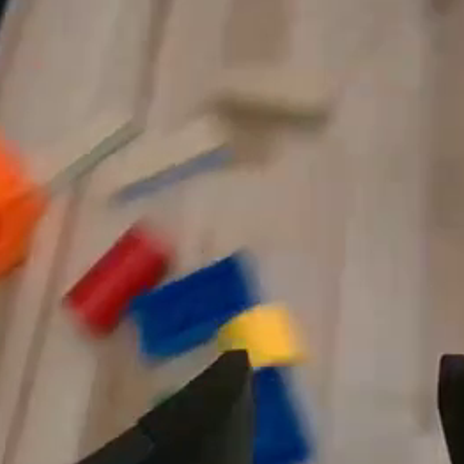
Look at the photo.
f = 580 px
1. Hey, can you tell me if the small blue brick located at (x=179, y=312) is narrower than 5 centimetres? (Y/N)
Y
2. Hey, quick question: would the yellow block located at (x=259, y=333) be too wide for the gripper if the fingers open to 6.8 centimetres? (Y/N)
N
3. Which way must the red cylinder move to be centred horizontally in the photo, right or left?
right
